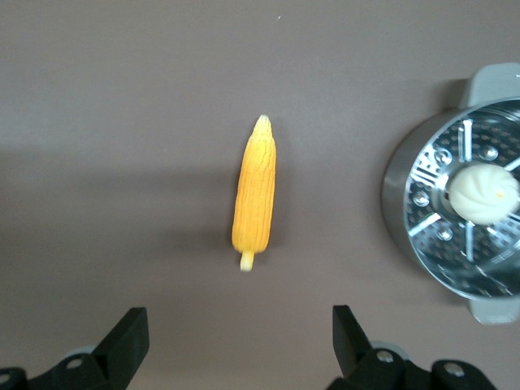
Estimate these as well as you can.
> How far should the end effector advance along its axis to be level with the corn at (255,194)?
Still 9.5in.
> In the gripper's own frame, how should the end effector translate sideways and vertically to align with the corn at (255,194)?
You'd move 0.2in right and 1.3in up.
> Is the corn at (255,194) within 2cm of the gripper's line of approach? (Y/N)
N
